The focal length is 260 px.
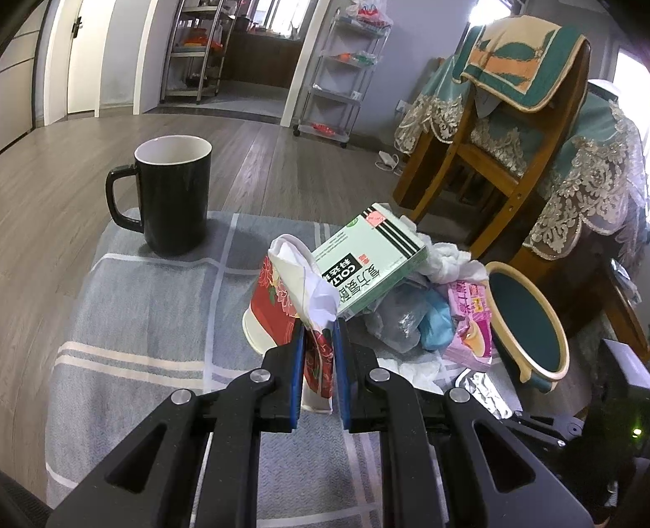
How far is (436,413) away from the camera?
0.207 feet

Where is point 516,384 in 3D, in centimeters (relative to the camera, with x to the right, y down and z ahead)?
(27.3, 17.0, 25.7)

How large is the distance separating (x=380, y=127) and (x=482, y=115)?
3.655 ft

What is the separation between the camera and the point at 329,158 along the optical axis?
1268mm

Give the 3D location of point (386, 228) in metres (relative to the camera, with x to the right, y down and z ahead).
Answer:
(0.055, -0.032, 0.223)

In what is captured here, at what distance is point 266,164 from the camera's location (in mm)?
1020

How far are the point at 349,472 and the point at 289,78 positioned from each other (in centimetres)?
358.0

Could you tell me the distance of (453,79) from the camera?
1.895 ft

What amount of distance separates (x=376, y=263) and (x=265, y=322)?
0.108m

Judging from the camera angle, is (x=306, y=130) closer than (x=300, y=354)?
No

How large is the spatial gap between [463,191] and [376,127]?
71.7 cm

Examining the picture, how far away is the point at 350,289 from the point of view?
0.682 ft

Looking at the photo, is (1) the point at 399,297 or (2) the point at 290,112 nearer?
(1) the point at 399,297

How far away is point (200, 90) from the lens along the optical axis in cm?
155.7

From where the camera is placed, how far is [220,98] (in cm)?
183.4

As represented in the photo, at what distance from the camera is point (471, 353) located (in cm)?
18.0

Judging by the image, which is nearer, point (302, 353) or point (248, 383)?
point (248, 383)
